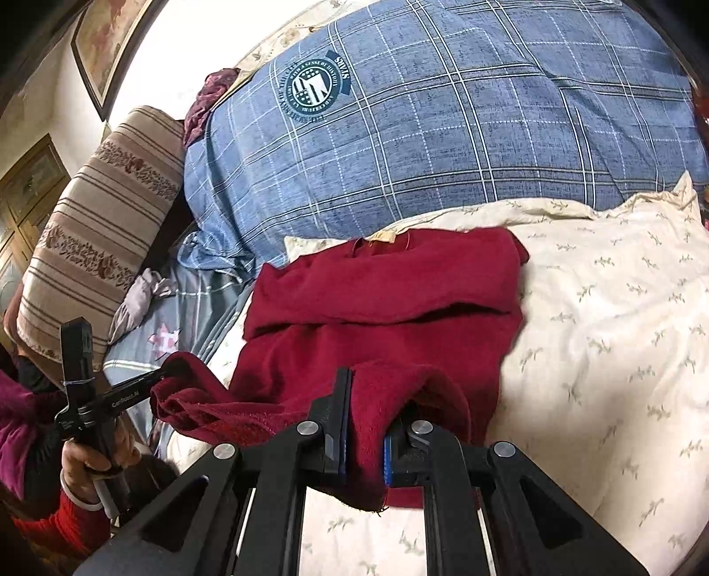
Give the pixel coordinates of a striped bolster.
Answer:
(98, 222)

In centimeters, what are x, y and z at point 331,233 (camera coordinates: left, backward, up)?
(5.0, -50.0, 12.9)

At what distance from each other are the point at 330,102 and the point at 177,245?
0.585 m

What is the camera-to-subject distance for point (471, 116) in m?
0.293

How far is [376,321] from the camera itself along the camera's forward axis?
263 millimetres

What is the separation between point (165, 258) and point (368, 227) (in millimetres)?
586

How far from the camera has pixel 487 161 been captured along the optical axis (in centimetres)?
31.3

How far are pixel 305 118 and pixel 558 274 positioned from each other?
0.463 meters

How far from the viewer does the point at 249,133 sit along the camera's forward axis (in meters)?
0.473

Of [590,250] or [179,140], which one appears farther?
[179,140]

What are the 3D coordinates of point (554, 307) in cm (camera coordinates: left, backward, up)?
(-17.9, -20.4, -0.4)

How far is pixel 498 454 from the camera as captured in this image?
6.3cm

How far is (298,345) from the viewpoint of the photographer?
290mm

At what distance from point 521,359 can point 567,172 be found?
0.899ft

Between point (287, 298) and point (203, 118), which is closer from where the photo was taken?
point (287, 298)

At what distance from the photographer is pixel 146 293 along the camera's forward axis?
51.6 cm

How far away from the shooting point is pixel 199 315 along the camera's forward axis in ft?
1.823

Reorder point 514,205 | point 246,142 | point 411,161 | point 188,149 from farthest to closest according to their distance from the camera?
point 188,149
point 246,142
point 411,161
point 514,205
